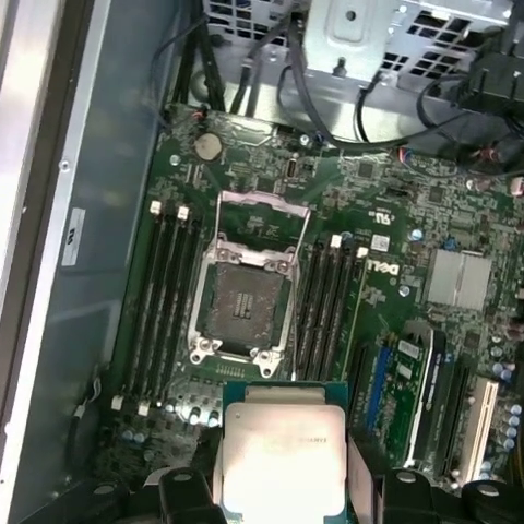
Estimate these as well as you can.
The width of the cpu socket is 7.4 cm.
